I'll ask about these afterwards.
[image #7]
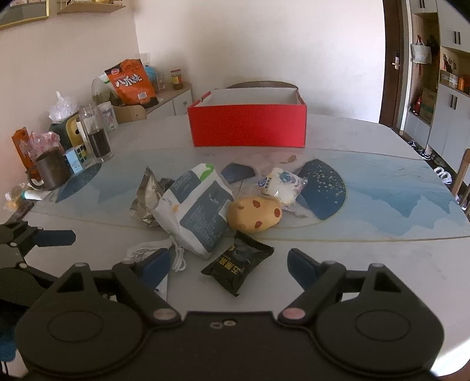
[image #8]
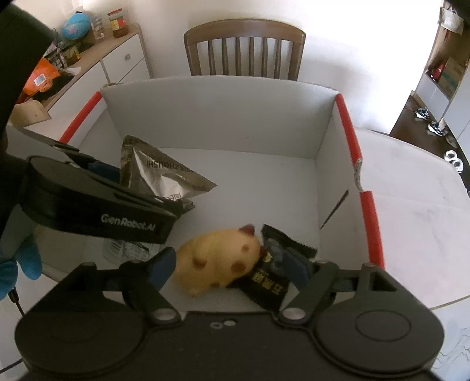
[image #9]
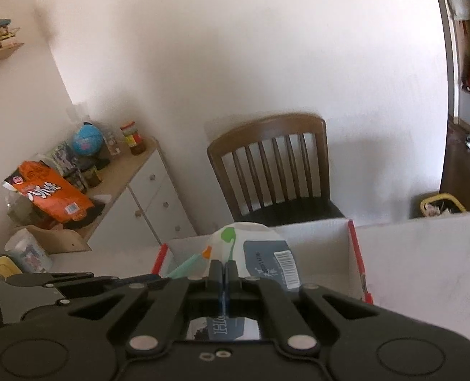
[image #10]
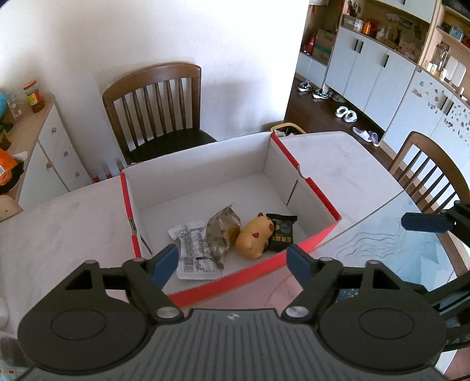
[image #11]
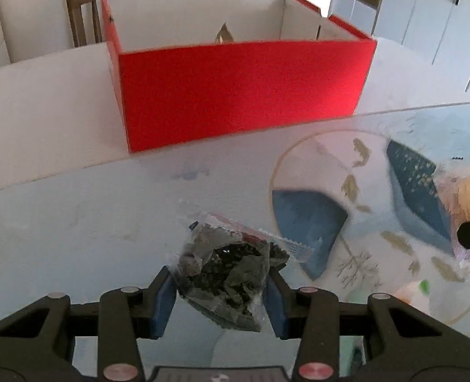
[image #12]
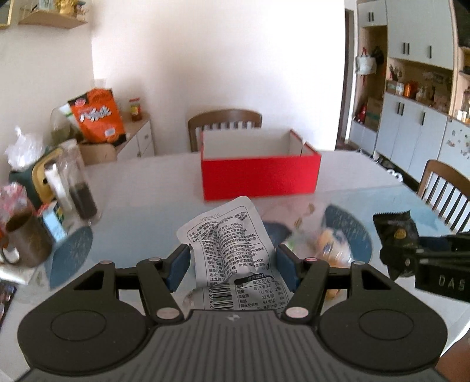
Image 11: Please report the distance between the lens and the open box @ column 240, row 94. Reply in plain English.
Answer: In camera coordinates, the open box @ column 240, row 94 has a depth of 30.8 cm.
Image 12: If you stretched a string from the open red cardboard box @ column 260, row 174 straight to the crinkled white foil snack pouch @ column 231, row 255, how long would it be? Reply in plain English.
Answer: As the crow flies, the open red cardboard box @ column 260, row 174 to the crinkled white foil snack pouch @ column 231, row 255 is 36.0 cm.
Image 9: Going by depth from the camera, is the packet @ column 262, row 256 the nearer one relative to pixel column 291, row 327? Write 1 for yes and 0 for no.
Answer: 0
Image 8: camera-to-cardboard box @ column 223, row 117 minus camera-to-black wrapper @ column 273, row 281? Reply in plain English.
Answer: The depth of the cardboard box @ column 223, row 117 minus the depth of the black wrapper @ column 273, row 281 comes out to 6.2 cm.
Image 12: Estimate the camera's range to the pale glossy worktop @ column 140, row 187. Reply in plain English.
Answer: The distance between the lens and the pale glossy worktop @ column 140, row 187 is 56.3 cm.
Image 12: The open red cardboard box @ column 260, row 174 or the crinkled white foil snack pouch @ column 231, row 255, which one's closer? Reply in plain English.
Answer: Out of the crinkled white foil snack pouch @ column 231, row 255 and the open red cardboard box @ column 260, row 174, closest to the camera is the crinkled white foil snack pouch.
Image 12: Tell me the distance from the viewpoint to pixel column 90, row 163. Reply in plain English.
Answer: From the look of it, pixel column 90, row 163 is 71.4 cm from the camera.
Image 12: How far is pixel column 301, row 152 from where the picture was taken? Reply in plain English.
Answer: Along the camera's viewing axis, pixel column 301, row 152 is 58.6 cm out.
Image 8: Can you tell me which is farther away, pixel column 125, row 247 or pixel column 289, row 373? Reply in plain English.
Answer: Of pixel column 125, row 247 and pixel column 289, row 373, the more distant from the viewpoint is pixel column 125, row 247.
